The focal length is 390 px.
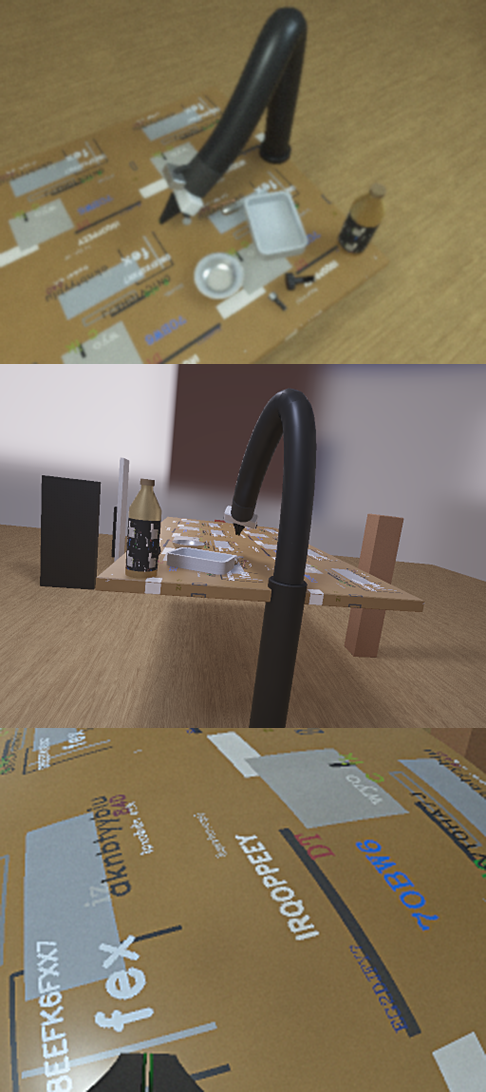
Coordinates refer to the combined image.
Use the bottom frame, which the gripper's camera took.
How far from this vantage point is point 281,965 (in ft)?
0.666

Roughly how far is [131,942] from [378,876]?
164 mm

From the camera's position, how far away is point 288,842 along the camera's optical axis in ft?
0.895

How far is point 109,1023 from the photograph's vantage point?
177 mm

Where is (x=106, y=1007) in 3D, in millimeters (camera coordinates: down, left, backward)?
(48, 68, -182)

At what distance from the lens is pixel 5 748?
436 millimetres

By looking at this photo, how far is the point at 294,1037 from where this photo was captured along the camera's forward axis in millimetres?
176

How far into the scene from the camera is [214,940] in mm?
213

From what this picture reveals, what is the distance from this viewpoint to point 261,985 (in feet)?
0.638

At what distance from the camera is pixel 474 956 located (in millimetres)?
213

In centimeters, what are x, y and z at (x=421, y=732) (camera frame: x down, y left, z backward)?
(-23.6, -24.2, -45.2)

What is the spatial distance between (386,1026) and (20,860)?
27.0cm

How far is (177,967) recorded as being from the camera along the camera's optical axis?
200mm

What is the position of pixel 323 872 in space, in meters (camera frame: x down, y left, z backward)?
(-0.025, -0.052, -0.253)
